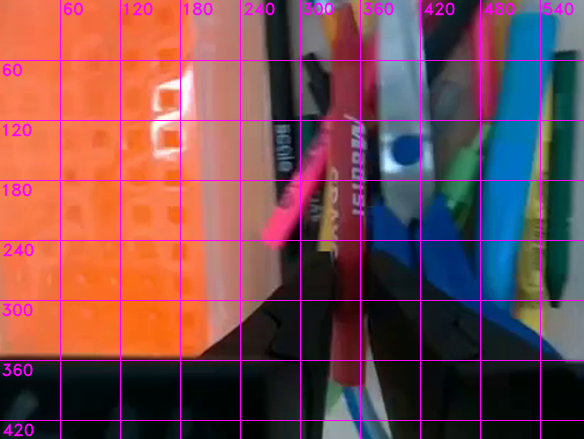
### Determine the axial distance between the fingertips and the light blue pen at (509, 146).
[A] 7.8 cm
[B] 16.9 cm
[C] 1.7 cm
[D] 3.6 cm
[D]

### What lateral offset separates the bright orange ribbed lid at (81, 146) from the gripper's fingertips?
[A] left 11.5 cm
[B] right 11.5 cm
[A]

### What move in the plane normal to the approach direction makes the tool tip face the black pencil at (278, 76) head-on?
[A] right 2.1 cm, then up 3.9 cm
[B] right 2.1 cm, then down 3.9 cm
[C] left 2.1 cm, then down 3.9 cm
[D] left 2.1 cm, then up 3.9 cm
[D]

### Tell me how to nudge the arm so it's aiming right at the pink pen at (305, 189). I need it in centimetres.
left 1.2 cm, then up 0.4 cm

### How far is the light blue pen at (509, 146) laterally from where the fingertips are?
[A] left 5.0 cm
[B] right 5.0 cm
[B]

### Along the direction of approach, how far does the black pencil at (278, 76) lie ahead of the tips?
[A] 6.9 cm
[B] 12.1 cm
[A]

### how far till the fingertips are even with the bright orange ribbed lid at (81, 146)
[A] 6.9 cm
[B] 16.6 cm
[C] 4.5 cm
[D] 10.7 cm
[D]

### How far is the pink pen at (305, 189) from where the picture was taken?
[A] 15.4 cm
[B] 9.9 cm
[A]

